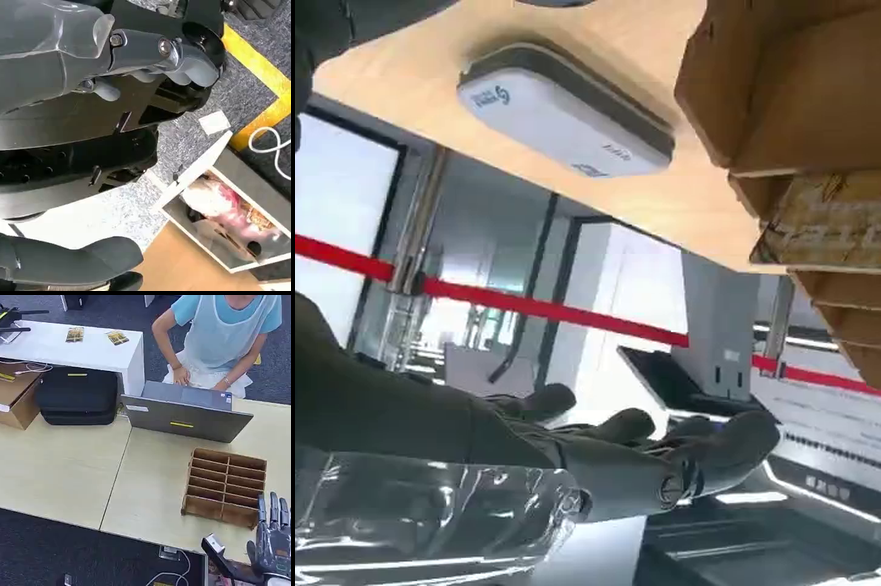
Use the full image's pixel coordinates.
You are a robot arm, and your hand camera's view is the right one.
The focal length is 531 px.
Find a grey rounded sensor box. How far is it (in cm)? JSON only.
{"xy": [564, 111], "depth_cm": 29.7}
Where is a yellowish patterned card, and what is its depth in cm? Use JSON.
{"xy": [867, 218], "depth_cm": 12.4}
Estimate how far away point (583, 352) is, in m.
3.631
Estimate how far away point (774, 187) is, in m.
0.167
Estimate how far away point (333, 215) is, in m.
3.101
